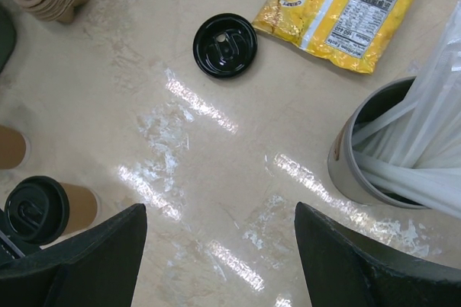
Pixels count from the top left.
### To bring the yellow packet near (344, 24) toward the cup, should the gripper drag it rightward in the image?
no

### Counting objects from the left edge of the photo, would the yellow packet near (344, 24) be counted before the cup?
no

